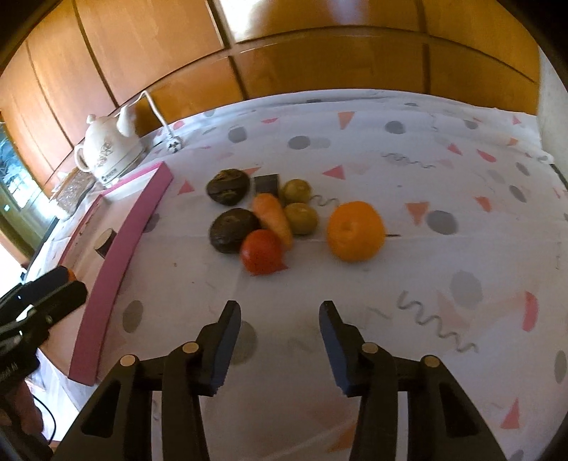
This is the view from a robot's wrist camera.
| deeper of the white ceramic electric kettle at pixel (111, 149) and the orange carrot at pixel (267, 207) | the white ceramic electric kettle |
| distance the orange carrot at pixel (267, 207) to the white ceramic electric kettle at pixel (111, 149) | 45 centimeters |
